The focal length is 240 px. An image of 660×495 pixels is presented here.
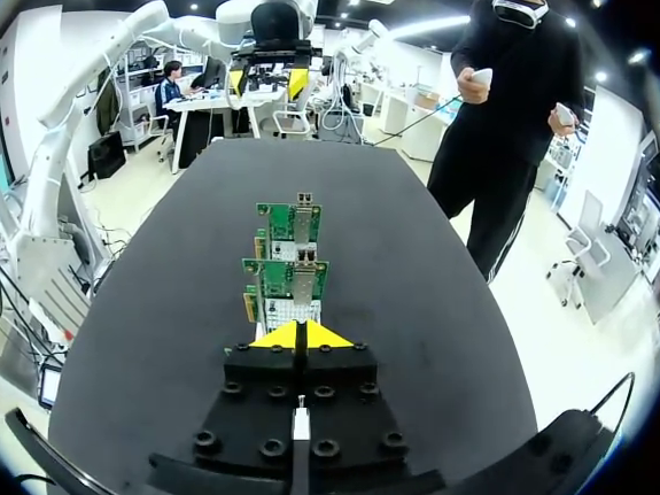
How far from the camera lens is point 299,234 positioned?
247mm

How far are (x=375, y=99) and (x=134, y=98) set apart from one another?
4835 mm

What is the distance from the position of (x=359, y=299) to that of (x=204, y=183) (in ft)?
1.513

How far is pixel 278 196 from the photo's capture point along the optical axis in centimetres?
51.2

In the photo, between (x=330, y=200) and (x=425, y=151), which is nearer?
(x=330, y=200)

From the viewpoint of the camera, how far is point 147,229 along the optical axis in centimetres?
38.4

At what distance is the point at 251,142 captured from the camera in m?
0.743

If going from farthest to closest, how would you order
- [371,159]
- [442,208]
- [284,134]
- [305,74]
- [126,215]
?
[284,134] → [126,215] → [442,208] → [371,159] → [305,74]

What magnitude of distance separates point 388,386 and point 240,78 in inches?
16.40

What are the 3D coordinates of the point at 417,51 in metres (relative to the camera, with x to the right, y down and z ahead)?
(2.442, -5.065, 4.493)

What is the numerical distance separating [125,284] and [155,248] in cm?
9.1

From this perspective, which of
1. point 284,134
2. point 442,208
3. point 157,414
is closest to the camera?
point 157,414

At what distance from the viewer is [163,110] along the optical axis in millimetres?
1952

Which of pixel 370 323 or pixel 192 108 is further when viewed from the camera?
pixel 192 108

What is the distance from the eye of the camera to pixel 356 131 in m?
2.463

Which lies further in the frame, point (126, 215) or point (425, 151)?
point (425, 151)

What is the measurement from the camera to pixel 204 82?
6.453 ft

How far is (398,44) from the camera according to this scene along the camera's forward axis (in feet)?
14.403

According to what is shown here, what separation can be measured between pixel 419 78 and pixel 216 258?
22.394 ft

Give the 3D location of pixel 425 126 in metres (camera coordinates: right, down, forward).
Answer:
(1.297, -1.572, 2.761)

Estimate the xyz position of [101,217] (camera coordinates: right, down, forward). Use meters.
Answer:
(-2.053, -0.242, 1.450)

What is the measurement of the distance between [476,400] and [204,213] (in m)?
0.565

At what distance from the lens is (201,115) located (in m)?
1.853
